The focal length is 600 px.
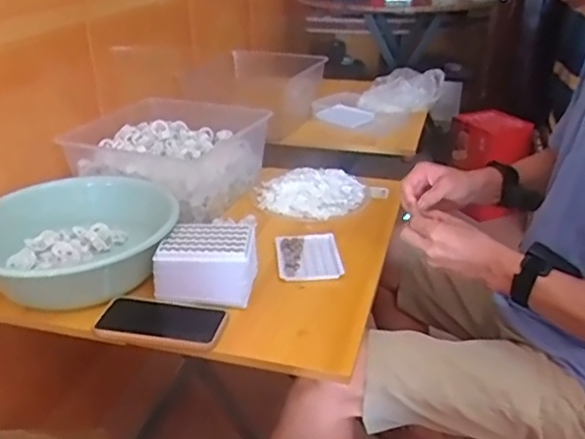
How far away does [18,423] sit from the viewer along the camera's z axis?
1.06 m

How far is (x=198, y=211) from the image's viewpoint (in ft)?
3.31

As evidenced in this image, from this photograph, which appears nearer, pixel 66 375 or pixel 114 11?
pixel 66 375

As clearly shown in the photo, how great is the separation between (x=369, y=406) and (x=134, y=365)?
0.48 m

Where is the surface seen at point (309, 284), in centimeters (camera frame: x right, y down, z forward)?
(2.5, 9.4, 86.8)

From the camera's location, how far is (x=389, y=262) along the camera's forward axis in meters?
1.11

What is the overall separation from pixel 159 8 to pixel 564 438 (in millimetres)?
1235

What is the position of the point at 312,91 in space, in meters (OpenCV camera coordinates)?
(0.049, -0.312, 1.464)

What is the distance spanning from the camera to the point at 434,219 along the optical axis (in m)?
0.81

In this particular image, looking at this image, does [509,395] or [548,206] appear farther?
[548,206]

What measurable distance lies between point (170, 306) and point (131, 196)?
0.22 m

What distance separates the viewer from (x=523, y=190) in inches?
38.37

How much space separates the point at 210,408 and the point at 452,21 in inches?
62.02

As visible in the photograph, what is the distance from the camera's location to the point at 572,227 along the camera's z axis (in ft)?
2.59

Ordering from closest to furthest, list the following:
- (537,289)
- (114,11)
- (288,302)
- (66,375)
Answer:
(537,289) < (288,302) < (66,375) < (114,11)

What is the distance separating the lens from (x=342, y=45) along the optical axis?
2.41 m

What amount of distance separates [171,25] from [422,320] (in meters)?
0.93

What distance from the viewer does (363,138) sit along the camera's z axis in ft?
4.64

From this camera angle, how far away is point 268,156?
1.49 meters

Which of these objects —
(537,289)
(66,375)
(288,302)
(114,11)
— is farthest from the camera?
(114,11)

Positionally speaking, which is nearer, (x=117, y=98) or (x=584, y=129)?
(x=584, y=129)

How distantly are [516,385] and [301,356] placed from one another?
0.28 metres

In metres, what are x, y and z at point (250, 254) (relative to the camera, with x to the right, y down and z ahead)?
(-0.058, 0.049, 0.833)
